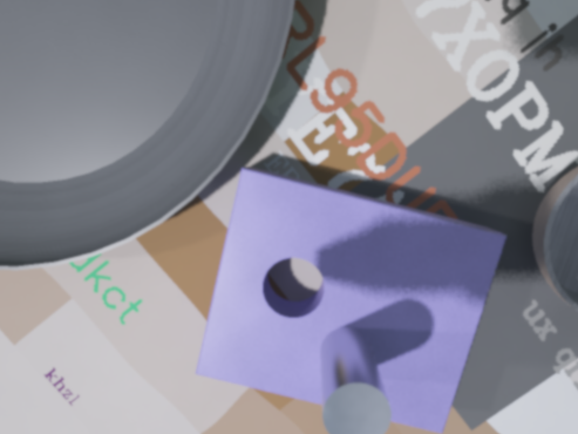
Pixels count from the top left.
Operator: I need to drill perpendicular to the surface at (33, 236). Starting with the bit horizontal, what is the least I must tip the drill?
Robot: 51 deg
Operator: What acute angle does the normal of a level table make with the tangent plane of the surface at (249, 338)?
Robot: 90 deg
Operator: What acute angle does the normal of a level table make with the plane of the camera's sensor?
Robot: 84 deg
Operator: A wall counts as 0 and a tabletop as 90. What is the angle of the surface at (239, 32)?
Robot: 61 deg
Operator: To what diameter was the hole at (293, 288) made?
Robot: 0.021 meters
